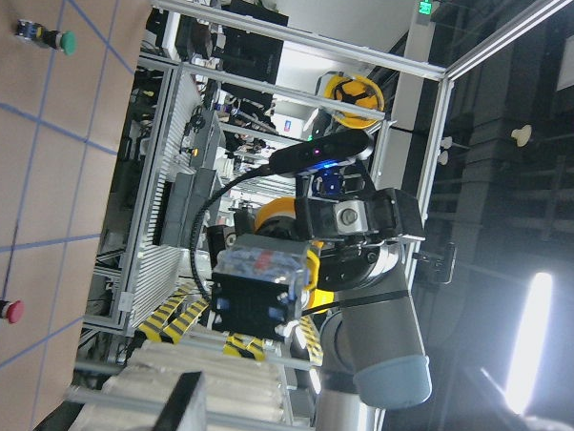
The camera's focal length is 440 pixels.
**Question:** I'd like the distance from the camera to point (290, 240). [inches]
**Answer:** 11.6 in

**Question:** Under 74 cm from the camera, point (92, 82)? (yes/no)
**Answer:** No

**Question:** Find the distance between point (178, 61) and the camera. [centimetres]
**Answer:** 182.6 cm

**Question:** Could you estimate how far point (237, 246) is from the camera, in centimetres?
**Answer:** 28.6 cm

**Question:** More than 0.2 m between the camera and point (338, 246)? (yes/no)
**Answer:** Yes

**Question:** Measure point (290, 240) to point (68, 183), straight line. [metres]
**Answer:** 0.869 m

